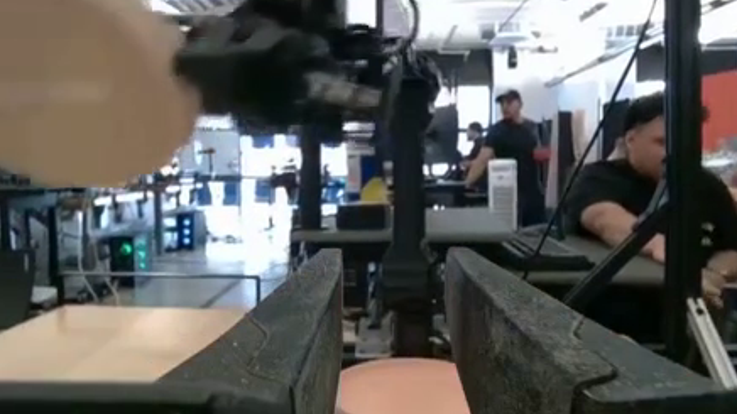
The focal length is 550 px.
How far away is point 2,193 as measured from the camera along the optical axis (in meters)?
3.584

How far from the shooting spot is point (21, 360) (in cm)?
38.2

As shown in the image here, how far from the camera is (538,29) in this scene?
5.141m

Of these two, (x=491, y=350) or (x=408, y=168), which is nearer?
(x=491, y=350)

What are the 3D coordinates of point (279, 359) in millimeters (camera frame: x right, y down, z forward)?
(-11, 18, 65)

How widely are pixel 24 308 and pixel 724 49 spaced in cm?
575.0

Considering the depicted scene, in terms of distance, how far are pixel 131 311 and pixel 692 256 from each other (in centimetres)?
68.8

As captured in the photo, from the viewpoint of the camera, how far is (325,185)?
1219 mm

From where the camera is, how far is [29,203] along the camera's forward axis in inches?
145.73

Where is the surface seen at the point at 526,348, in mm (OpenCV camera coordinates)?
(20, 18, 71)

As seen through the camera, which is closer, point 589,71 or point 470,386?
point 470,386

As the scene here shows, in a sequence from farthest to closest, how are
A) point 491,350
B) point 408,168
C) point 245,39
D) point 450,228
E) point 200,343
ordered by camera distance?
point 450,228 → point 408,168 → point 200,343 → point 245,39 → point 491,350

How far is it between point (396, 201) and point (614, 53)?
511.0cm

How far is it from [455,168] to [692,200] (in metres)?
2.994

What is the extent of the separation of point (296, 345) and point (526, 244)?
48.67 inches

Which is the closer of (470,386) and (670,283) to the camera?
(470,386)

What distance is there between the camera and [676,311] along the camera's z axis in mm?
749

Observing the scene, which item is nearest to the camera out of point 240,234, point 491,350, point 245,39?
point 491,350

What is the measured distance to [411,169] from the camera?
743 mm

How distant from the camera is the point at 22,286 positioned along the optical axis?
3.464 meters

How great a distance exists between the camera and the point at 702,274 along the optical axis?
0.745 metres

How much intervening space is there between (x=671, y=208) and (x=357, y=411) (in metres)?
0.487

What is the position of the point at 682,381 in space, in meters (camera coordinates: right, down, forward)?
(0.034, 0.019, 0.060)
